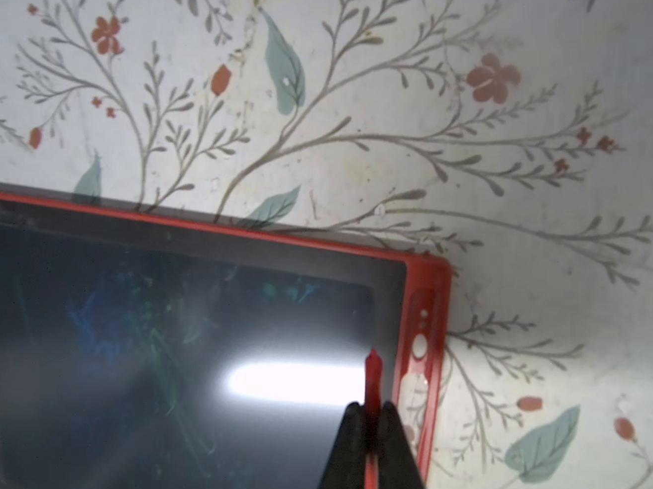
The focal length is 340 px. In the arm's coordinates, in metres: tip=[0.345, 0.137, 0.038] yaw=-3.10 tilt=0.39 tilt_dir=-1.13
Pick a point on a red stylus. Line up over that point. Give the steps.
Red stylus: pixel (372, 372)
Going straight down, the gripper lands at: (388, 373)
Offset right in the picture ≈ -0.001 m
Offset up in the picture ≈ 0.012 m
Picture right, in the arm's axes = (cos(yaw), sin(yaw)) = (cos(-3.10), sin(-3.10)) = (-0.999, -0.042)
Picture up, in the arm's axes = (-sin(yaw), cos(yaw)) = (0.042, -0.999)
Move = offset right × picture right + offset up × picture up = -0.001 × (-0.999, -0.042) + 0.012 × (0.042, -0.999) = (0.002, -0.012) m
Goal = tip + move = (0.345, 0.137) + (0.002, -0.012) = (0.347, 0.125) m
Distance to move = √(0.002² + (-0.012)²) = 0.012 m
Lined up to begin with (within 0.02 m)? 0.012 < 0.02, so yes
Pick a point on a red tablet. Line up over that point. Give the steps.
Red tablet: pixel (118, 352)
Going straight down, the gripper lands at: (388, 373)
Offset right in the picture ≈ -0.113 m
Offset up in the picture ≈ -0.002 m
Picture right, in the arm's axes = (cos(yaw), sin(yaw)) = (cos(-3.10), sin(-3.10)) = (-0.999, -0.042)
Picture up, in the arm's axes = (-sin(yaw), cos(yaw)) = (0.042, -0.999)
Move = offset right × picture right + offset up × picture up = -0.113 × (-0.999, -0.042) + (-0.002) × (0.042, -0.999) = (0.113, 0.007) m
Goal = tip + move = (0.345, 0.137) + (0.113, 0.007) = (0.458, 0.144) m
Distance to move = √(0.113² + 0.007²) = 0.113 m
Lined up to begin with (within 0.02 m)? 0.113 ≥ 0.02, so no
